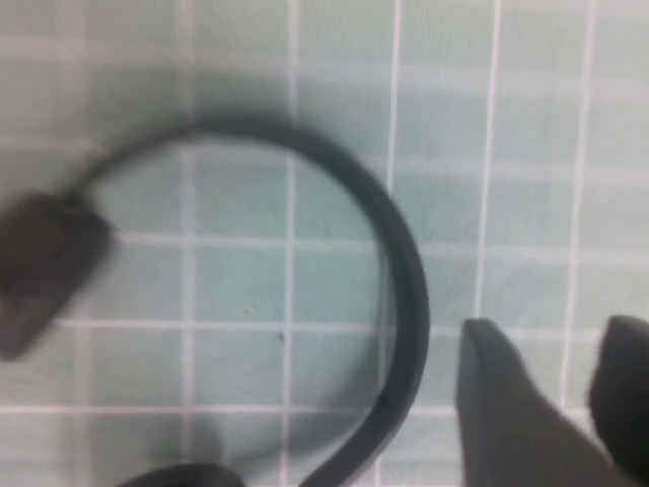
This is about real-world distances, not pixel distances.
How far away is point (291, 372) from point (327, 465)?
5.4cm

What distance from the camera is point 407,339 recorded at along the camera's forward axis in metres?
0.36

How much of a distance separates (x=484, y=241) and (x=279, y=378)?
5.77 inches

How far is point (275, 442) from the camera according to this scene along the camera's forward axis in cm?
34.6

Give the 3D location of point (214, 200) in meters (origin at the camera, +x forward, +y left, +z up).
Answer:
(0.358, 0.060, 0.029)

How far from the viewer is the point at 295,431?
1.142ft

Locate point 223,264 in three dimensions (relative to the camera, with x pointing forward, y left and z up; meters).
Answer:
(0.355, 0.054, -0.008)

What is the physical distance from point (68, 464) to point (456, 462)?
215mm

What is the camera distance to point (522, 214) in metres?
0.37

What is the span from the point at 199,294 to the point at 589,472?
298 mm

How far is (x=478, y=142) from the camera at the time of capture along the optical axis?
375 mm

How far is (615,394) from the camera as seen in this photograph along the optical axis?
0.09 metres

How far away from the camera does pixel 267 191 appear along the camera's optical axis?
0.36 meters

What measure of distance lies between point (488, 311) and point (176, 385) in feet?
0.61

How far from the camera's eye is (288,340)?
1.160ft

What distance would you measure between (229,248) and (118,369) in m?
0.09

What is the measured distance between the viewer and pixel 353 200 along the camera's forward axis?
36.5cm

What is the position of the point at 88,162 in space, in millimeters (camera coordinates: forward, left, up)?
(353, 130, 50)
